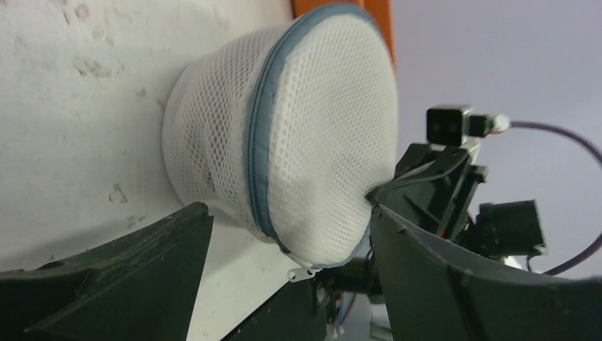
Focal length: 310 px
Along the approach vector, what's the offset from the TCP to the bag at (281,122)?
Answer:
Something like 0.036 metres.
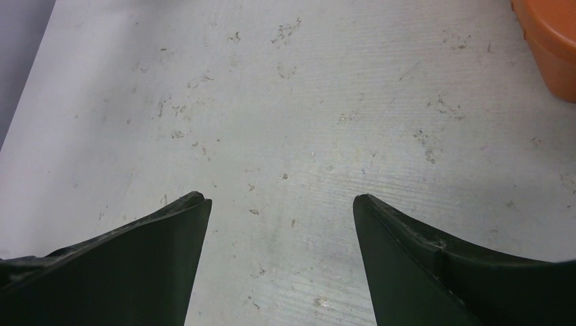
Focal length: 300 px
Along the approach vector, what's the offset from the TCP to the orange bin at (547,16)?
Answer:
Something like 0.038 metres.
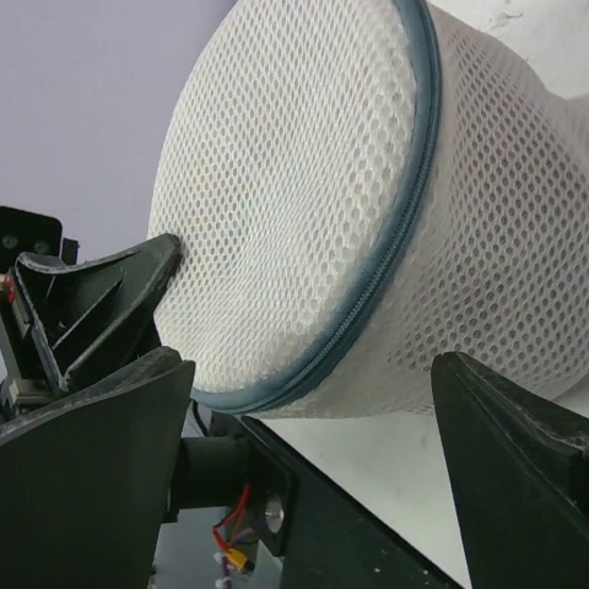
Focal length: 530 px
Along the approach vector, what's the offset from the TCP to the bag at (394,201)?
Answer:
Something like 0.020 metres.
